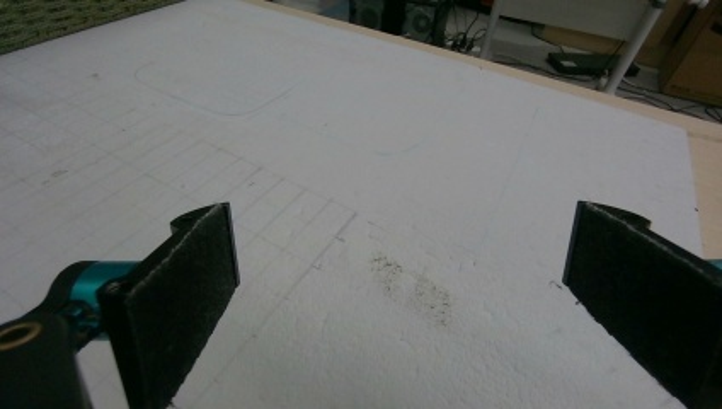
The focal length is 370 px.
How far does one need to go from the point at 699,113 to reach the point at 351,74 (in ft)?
6.72

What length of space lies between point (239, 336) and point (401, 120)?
0.703ft

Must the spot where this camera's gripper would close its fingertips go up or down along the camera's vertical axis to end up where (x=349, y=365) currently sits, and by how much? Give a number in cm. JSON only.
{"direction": "down", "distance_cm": 6.6}

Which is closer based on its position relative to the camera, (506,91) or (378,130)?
(378,130)

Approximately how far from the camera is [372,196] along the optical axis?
24.5cm

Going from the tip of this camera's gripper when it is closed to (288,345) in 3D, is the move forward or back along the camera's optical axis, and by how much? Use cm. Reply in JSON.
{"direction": "forward", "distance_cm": 5.8}

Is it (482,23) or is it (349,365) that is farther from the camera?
(482,23)

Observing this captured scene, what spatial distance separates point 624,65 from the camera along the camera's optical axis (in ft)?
5.10

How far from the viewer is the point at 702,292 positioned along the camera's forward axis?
61 millimetres

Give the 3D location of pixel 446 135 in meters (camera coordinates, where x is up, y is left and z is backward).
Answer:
(0.056, -0.070, -0.301)

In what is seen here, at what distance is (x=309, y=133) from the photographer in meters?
0.29

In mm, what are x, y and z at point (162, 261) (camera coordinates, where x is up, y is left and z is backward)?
(-10, 35, -66)

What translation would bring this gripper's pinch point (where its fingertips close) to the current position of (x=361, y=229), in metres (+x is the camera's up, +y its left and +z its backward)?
(-0.009, 0.008, -0.111)

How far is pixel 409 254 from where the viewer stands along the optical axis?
21.2 centimetres

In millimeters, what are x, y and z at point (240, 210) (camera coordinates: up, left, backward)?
(-4, 74, -229)

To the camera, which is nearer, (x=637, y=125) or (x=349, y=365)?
(x=349, y=365)

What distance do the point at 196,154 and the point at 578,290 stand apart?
0.826 feet

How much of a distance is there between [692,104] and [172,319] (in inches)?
93.18

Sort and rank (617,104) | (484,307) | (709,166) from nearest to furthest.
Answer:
(484,307) < (709,166) < (617,104)

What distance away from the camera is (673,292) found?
0.217 ft

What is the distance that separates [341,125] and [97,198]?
17.6cm

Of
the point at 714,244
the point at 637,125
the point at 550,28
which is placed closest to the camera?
the point at 714,244

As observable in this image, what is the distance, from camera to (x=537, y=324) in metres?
0.18

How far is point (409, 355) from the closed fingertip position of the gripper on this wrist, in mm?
87

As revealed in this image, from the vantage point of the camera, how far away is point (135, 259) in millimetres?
199

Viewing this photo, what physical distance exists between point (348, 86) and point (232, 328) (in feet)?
0.82

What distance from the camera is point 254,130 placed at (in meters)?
0.29
